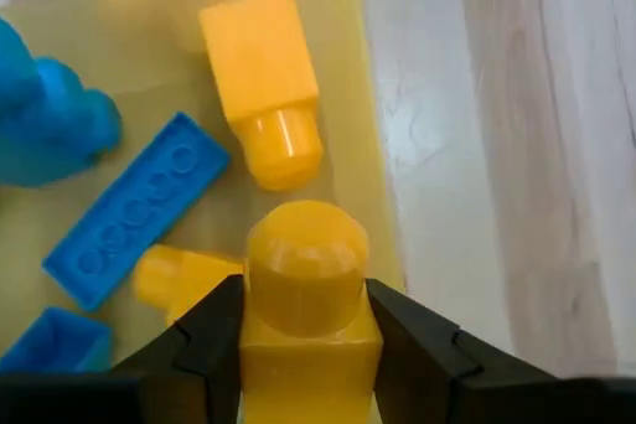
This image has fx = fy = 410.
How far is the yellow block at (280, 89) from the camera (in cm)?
12.9
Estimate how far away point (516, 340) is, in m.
0.186
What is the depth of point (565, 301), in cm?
18.4
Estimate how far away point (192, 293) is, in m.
0.159
